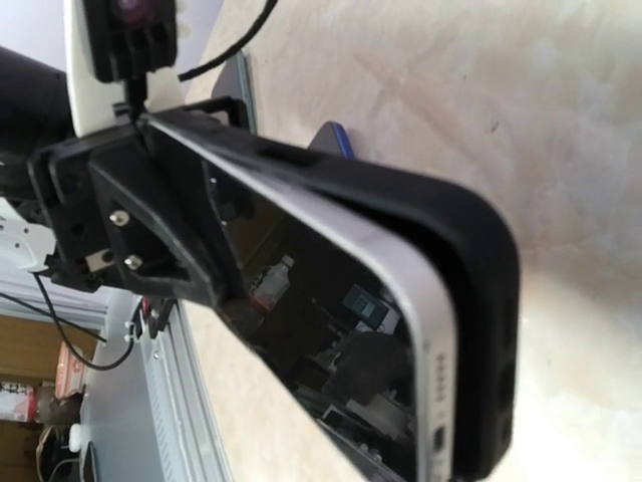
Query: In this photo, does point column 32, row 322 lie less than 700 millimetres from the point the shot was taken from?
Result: nope
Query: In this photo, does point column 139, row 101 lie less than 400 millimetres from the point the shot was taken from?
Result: yep
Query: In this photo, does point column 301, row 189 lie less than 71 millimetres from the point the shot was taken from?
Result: nope
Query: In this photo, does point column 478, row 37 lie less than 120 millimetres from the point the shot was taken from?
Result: nope
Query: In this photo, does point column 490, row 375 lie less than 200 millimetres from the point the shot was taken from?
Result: yep
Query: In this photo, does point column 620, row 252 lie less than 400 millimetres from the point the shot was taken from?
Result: yep
